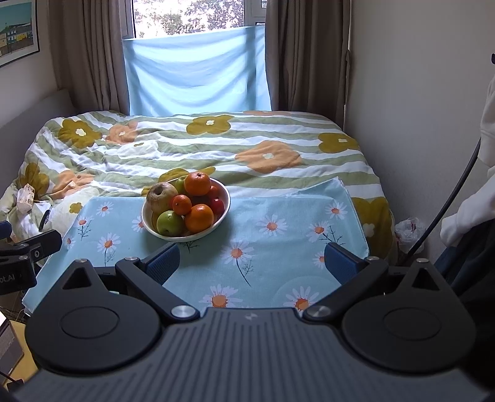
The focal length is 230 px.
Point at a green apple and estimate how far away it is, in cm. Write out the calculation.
Pixel: (169, 222)
Edge pixels: (170, 210), (170, 236)
Span in pixels = 236 - 210 = 26 px
True span ≈ 5.0 cm
Depth = focal length * true span / span in pixels = 230 * 5.0 / 26 = 44.2 cm
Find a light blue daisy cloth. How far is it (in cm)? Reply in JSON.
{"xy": [278, 235], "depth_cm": 45.4}
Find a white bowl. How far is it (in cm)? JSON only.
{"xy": [226, 198], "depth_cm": 50.0}
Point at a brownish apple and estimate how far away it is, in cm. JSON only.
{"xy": [160, 195], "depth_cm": 46.3}
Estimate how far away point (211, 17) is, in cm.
130.9
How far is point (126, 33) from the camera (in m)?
1.281
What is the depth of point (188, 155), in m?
1.064
